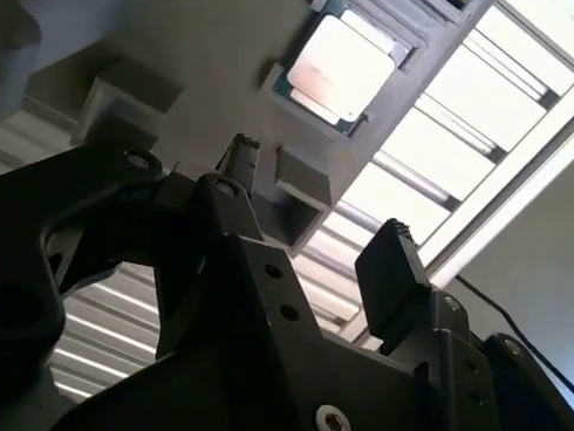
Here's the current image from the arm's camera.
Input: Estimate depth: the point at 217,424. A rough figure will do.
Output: 7 cm.
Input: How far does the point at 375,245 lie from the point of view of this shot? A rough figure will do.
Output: 15 cm.
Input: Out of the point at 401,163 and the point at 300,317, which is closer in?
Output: The point at 300,317.
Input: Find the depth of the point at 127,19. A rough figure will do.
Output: 22 cm.
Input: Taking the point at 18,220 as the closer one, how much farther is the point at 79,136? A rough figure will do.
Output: 14 cm.
